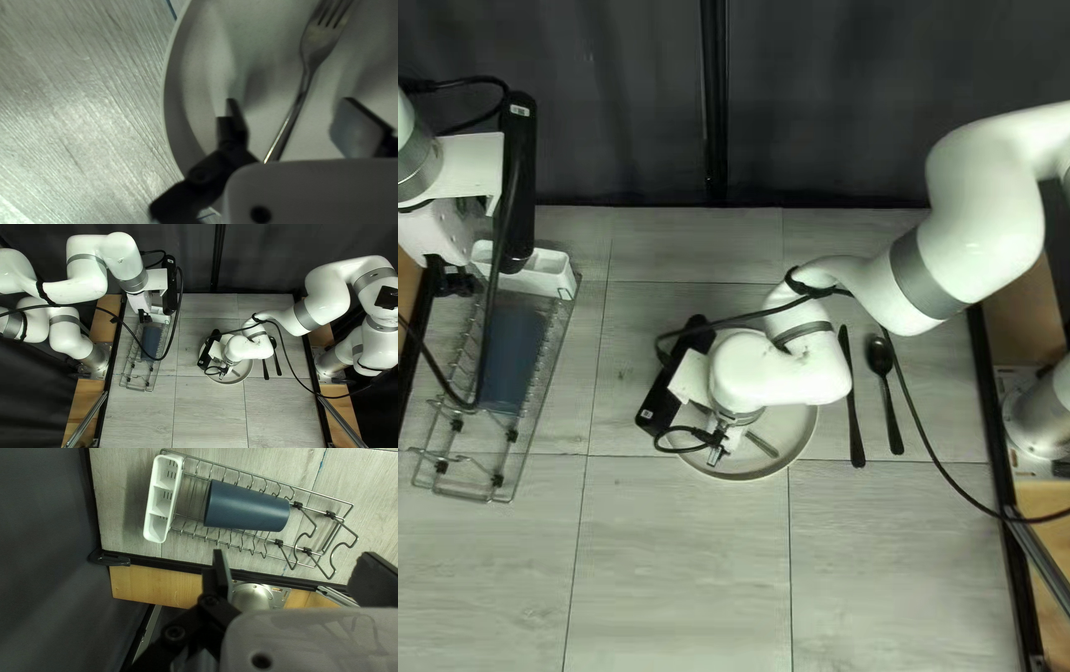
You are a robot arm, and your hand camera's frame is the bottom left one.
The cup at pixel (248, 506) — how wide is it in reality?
7.3cm
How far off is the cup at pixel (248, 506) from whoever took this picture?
39.8cm
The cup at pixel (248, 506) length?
15.3cm
